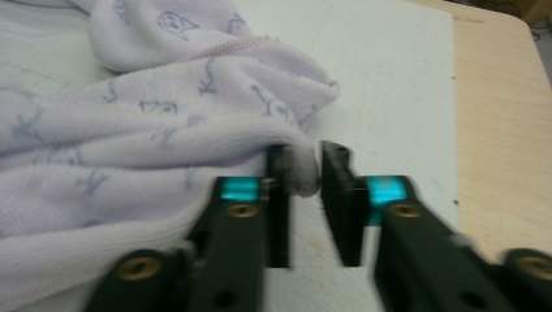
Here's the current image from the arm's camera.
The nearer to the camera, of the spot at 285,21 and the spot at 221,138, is the spot at 221,138.
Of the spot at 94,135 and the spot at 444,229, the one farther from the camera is the spot at 94,135.
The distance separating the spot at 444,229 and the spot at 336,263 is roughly 8.6cm.
